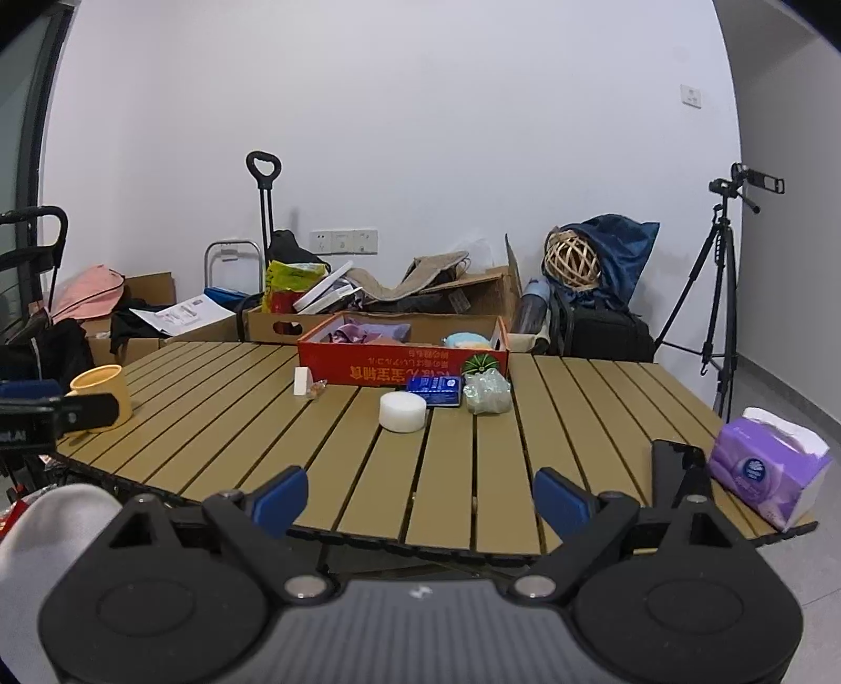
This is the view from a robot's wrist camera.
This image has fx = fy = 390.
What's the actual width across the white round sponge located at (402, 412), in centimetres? Roughly 6cm.
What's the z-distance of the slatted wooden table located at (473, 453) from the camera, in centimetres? Its depth is about 45cm.
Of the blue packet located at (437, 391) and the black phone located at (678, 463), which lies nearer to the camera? The black phone is the nearer one.
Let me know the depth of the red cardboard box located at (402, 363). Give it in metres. Depth: 0.59m.
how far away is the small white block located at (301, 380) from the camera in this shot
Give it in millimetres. Around 583mm.
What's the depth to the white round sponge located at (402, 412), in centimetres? Its depth is about 49cm.
